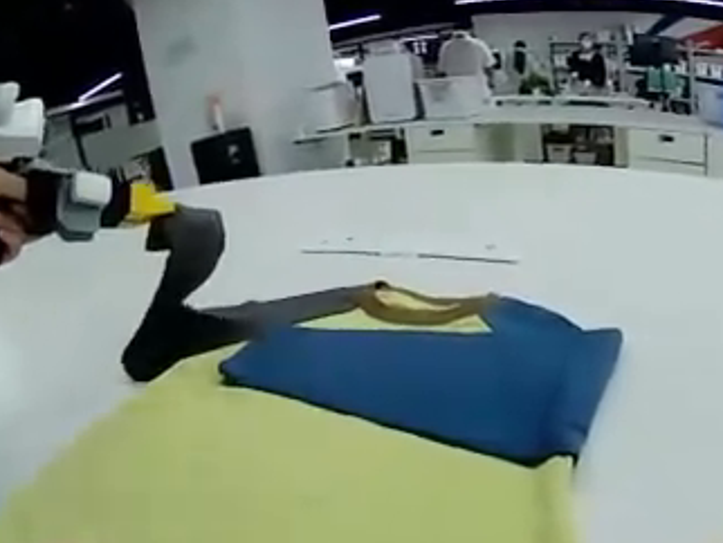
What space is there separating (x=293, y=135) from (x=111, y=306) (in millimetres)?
2758

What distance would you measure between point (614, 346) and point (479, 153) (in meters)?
2.249

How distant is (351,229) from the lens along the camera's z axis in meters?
0.694

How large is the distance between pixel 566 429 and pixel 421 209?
520 mm

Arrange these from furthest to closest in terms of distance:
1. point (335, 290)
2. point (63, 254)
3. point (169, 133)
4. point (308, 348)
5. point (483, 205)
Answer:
point (169, 133), point (63, 254), point (483, 205), point (335, 290), point (308, 348)

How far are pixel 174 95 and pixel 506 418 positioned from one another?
359.8 centimetres

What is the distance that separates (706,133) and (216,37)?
9.723ft

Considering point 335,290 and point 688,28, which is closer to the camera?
point 335,290

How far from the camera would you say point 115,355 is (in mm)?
450

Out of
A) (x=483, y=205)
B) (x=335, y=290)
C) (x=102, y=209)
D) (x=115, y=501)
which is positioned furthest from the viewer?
(x=483, y=205)

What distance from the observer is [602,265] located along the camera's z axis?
1.515 ft

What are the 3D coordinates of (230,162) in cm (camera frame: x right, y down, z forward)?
(-81.0, -69.9, 284.5)

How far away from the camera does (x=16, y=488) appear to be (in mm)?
276

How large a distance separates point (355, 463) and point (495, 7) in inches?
245.95

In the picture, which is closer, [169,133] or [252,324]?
[252,324]

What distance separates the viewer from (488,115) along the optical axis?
2.424 meters

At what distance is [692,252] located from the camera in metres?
0.463

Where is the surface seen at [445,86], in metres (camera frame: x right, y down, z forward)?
(0.439, -0.991, 2.356)

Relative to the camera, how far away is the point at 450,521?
202 mm

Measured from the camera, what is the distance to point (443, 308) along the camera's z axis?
420 mm

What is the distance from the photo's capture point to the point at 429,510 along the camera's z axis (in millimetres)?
211

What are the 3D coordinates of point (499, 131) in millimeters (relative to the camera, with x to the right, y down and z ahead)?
(824, -867, 2706)

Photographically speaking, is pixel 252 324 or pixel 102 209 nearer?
pixel 102 209
